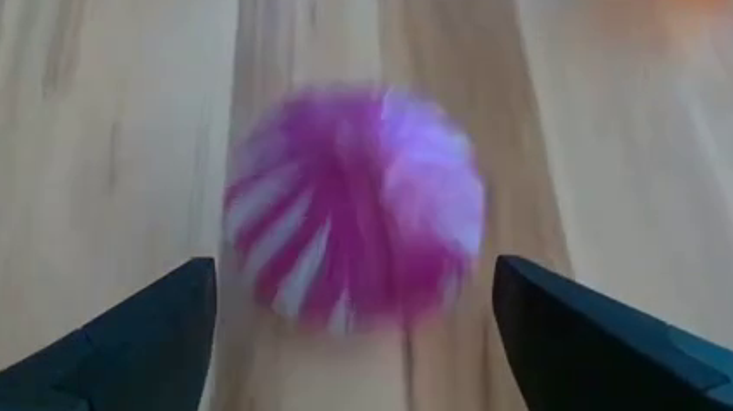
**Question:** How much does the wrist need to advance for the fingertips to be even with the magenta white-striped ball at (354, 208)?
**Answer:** 0.9 centimeters

